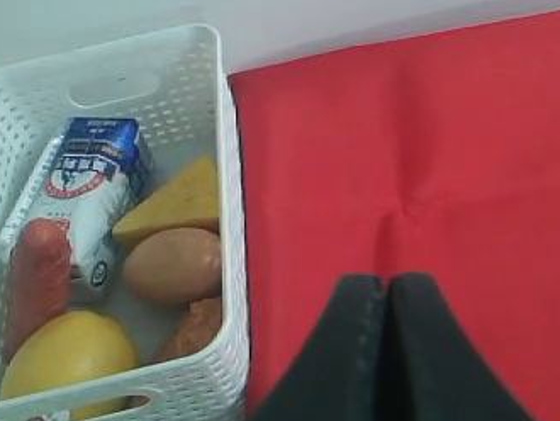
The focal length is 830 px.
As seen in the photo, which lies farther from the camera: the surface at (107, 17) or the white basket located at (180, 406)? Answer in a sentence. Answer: Between the surface at (107, 17) and the white basket located at (180, 406), the more distant from the lens is the surface at (107, 17).
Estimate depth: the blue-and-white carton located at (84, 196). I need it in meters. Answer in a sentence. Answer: Seen from the camera, the blue-and-white carton located at (84, 196) lies at a depth of 0.478 meters.
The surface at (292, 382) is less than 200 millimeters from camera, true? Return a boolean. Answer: True
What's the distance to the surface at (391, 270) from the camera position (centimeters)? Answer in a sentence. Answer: The depth of the surface at (391, 270) is 44.1 centimeters.
